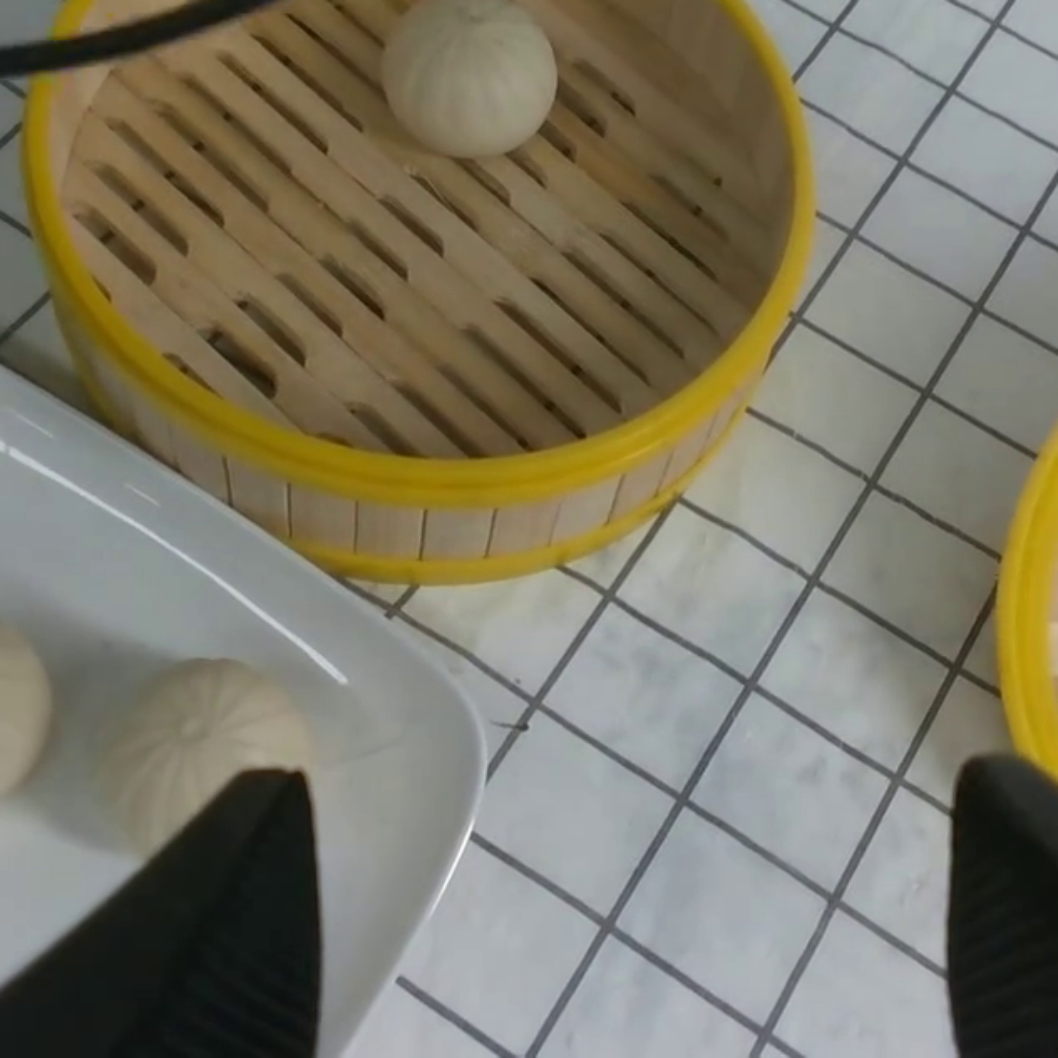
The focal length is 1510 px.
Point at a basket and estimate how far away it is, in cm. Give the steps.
Location: (427, 349)
Edge pixels: (107, 417), (790, 84)
Span in the image = sqrt((790 - 107)^2 + (417 - 84)^2) = 760 px
Physical span ≈ 22.1 cm
Distance = focal length * physical span / span in the image = 1510 * 22.1 / 760 = 43.9 cm
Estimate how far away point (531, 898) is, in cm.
39.6
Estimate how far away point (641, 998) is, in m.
0.388
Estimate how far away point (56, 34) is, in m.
0.430
